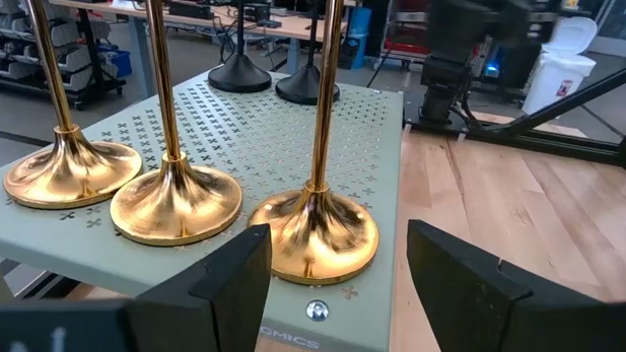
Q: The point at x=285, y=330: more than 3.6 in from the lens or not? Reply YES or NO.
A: YES
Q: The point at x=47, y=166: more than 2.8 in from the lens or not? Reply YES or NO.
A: YES
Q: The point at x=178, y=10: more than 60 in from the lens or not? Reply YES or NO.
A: YES
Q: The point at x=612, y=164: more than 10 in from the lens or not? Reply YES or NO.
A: YES
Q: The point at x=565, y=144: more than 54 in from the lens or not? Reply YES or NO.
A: NO
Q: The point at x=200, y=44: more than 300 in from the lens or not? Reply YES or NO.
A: NO
